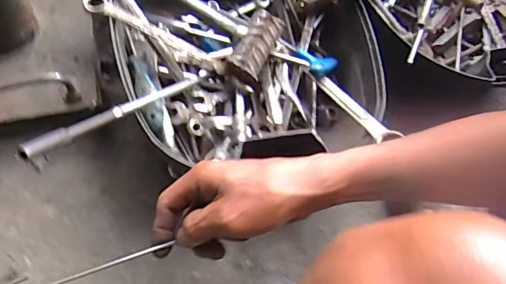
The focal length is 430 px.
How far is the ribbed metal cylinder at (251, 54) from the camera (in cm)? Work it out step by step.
Opposite edges: (272, 14), (239, 81)
Physical size ≈ 10.8 cm
Apparent size = √((272 - 239)² + (81 - 14)²) = 75 px
Depth = focal length · physical size / apparent size = 430 · 10.8 / 75 = 61.9 cm
